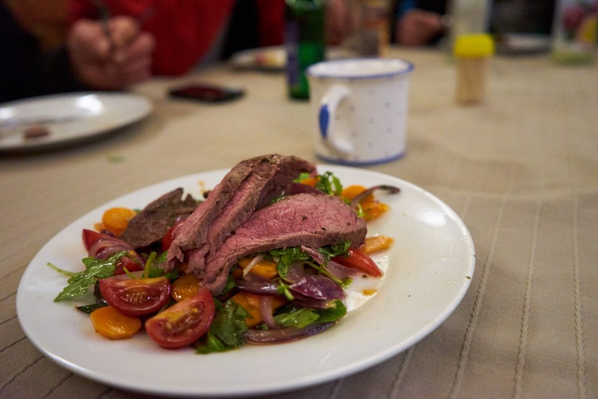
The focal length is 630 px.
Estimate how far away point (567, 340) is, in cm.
32.6
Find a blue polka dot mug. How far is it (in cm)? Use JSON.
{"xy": [359, 108], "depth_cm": 53.7}
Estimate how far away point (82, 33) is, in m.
0.83
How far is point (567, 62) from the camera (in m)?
0.93
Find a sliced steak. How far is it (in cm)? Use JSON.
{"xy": [284, 232], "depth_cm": 36.6}
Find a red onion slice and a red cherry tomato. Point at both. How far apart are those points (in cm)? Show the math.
Red onion slice: at (284, 333), depth ~ 31.4 cm
Red cherry tomato: at (135, 294), depth ~ 33.3 cm
Offset across the image ~ 8.1 cm
Depth offset = 33.3 - 31.4 = 1.9 cm
Total distance = sqrt(offset across the image**2 + depth offset**2) = sqrt(8.1**2 + 1.9**2) = 8.3 cm
